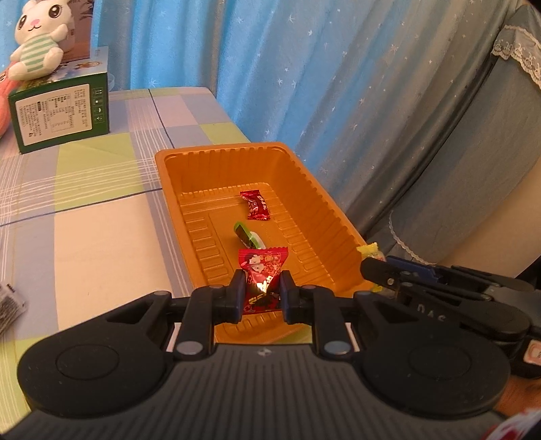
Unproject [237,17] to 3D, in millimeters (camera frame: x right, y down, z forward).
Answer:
(-75, -548, 549)

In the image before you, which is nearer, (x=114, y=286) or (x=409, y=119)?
(x=114, y=286)

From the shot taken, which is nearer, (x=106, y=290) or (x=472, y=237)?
(x=106, y=290)

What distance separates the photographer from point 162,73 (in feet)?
2.149

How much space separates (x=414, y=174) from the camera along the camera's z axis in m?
1.080

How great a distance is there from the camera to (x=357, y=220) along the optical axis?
1.389 metres

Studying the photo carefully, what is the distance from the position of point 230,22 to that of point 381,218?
1164 millimetres

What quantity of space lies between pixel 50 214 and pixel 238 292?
1.087ft

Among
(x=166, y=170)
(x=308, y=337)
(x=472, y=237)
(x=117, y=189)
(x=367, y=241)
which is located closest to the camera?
(x=308, y=337)

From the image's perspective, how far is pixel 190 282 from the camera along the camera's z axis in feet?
0.909

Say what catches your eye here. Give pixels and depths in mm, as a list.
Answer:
- ribbed orange plastic tray (341, 216): 327 mm
- red foil-wrapped candy (260, 277): 145 mm
- checked tablecloth (101, 236): 276 mm
- green-and-white printed box (57, 115): 310 mm

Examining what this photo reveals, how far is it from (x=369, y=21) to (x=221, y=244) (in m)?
0.826

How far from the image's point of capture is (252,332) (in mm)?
246

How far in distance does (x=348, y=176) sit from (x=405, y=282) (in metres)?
1.013

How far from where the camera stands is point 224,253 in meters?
0.317

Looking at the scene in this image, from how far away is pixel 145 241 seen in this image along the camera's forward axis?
0.966 feet

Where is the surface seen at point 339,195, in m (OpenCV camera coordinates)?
(0.360, -0.086, 1.161)

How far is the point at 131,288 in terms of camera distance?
0.817 feet
